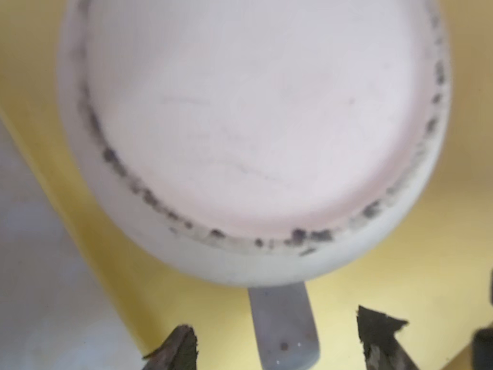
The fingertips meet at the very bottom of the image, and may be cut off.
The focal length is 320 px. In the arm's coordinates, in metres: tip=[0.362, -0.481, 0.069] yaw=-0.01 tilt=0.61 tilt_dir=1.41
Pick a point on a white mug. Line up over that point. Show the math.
White mug: pixel (253, 70)
Going straight down, the gripper lands at: (274, 349)
Error right in the image ≈ -0.009 m
Error up in the image ≈ 0.061 m
Image right, in the arm's axes = (cos(yaw), sin(yaw)) = (cos(-0.01), sin(-0.01)) = (1.000, -0.010)
Image up, in the arm's axes = (-sin(yaw), cos(yaw)) = (0.010, 1.000)
Move = error right × image right + error up × image up = -0.009 × (1.000, -0.010) + 0.061 × (0.010, 1.000) = (-0.008, 0.061) m
Goal = tip + move = (0.362, -0.481) + (-0.008, 0.061) = (0.354, -0.420) m
Distance to move = √((-0.008)² + 0.061²) = 0.062 m
Already lined up (within 0.02 m)? 0.062 ≥ 0.02, so no
